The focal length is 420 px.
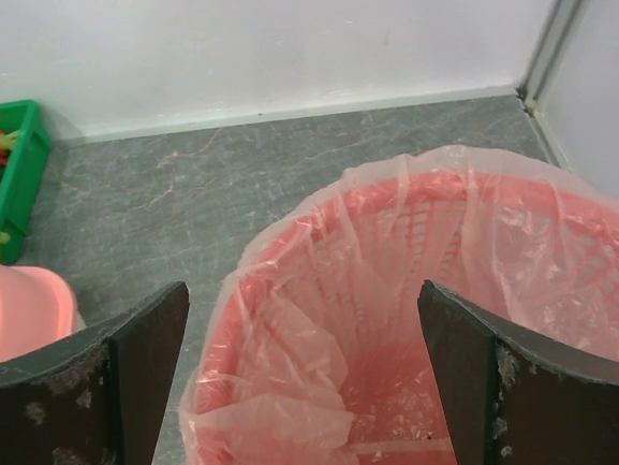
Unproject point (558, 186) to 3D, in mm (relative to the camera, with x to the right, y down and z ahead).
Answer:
(136, -25, 229)

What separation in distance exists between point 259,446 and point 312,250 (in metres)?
0.102

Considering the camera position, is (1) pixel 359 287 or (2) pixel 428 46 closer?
(1) pixel 359 287

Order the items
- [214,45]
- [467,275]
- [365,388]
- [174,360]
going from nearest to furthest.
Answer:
1. [174,360]
2. [467,275]
3. [365,388]
4. [214,45]

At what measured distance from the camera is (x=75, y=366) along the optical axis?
7.9cm

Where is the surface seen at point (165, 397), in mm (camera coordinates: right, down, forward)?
(-44, 50, 126)

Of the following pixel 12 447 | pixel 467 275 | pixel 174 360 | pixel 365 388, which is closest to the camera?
pixel 12 447

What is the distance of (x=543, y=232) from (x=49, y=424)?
0.242 m

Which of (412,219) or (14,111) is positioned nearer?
(412,219)

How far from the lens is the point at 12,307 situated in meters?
0.328

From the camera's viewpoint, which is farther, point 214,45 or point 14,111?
point 14,111

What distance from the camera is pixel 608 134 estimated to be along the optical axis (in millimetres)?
482

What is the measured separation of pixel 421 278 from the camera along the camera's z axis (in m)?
0.292

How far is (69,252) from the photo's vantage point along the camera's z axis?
0.512 m

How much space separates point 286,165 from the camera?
1.829 ft

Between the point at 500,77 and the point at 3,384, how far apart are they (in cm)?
68.2

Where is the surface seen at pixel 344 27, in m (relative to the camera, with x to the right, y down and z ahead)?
(0.045, -0.260, 0.536)

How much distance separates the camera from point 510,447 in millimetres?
84

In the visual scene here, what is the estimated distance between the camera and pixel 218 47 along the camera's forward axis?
1.794ft

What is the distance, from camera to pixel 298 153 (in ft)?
1.862

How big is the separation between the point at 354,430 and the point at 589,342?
0.210m

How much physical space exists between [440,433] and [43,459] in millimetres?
364

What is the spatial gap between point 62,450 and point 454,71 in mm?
639
